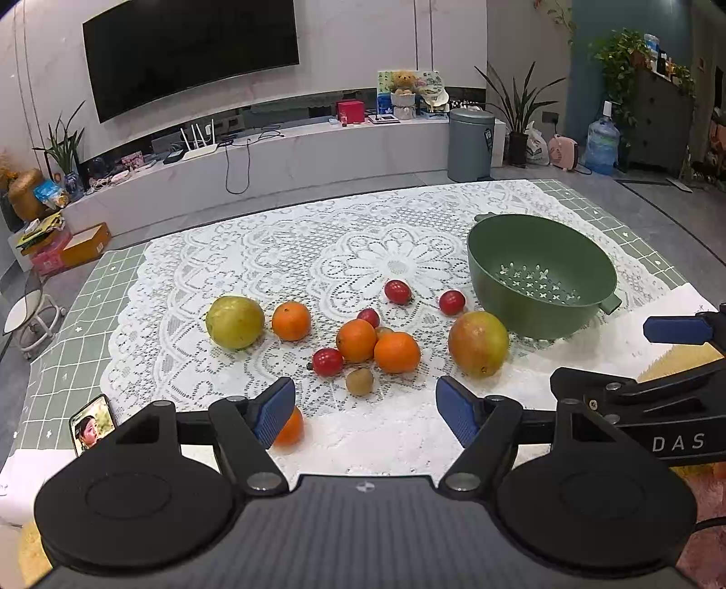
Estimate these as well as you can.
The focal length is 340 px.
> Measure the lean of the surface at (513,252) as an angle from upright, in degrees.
roughly 11 degrees
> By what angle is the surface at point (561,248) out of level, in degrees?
roughly 74 degrees
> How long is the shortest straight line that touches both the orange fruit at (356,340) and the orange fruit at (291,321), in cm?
roughly 4.8 cm
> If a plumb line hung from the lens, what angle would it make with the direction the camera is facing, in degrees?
roughly 50 degrees
